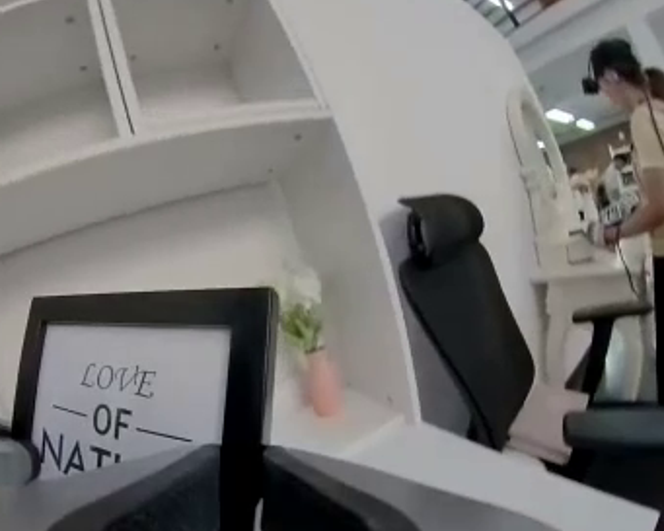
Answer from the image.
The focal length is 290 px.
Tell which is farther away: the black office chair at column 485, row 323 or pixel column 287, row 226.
black office chair at column 485, row 323
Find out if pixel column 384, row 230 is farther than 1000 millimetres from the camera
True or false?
False
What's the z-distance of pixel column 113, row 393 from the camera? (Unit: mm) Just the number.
99
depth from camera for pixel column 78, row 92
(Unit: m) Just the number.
0.448
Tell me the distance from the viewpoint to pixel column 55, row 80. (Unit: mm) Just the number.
391
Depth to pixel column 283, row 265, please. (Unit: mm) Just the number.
641
